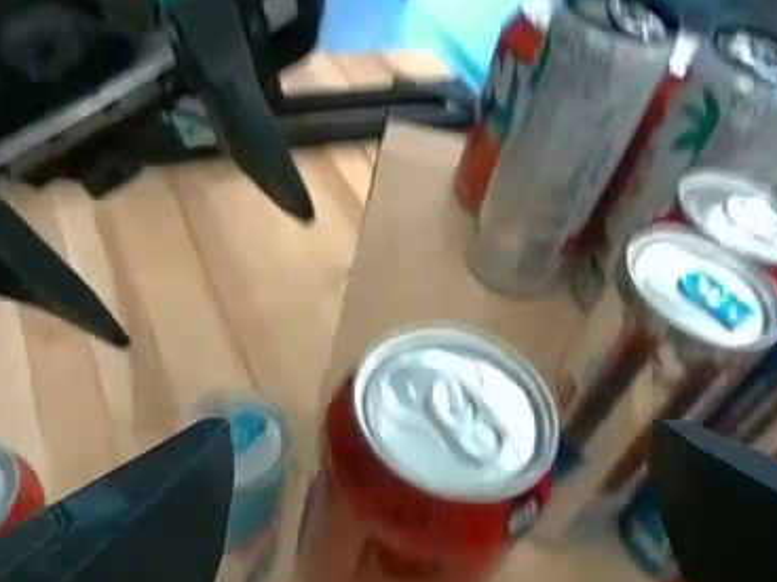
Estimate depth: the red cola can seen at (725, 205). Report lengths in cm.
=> I'd say 27.0 centimetres.
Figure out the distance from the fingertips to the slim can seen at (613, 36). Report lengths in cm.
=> roughly 23.8 centimetres
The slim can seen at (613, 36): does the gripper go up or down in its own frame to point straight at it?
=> Move the gripper up.
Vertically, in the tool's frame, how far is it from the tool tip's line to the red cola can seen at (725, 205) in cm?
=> You need 1.0 centimetres up.
